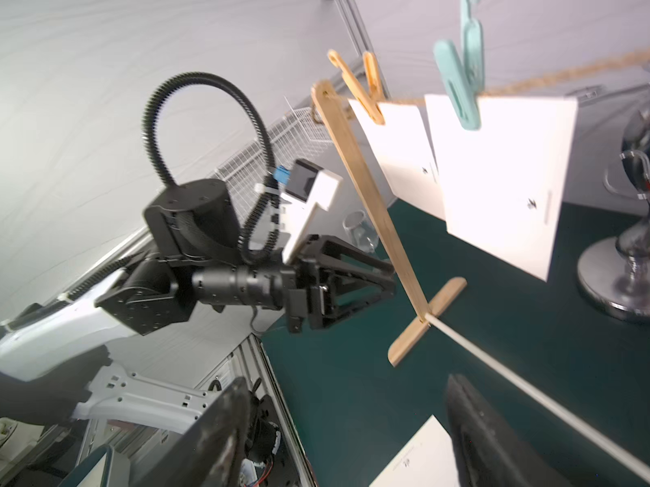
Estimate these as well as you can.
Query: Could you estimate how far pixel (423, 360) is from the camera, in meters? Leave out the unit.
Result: 0.518
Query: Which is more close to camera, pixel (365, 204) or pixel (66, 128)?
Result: pixel (365, 204)
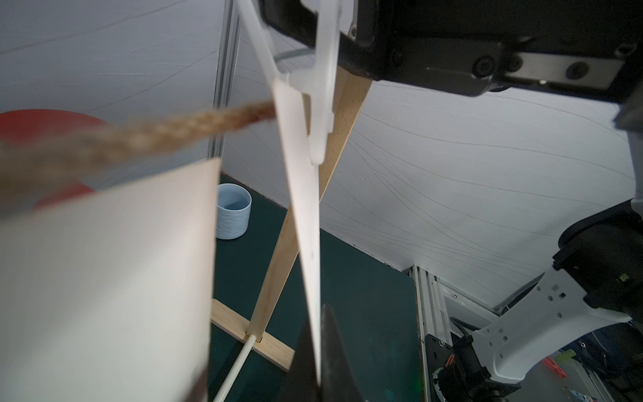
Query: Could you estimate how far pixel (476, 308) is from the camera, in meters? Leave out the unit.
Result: 0.671
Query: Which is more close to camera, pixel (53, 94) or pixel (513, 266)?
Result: pixel (53, 94)
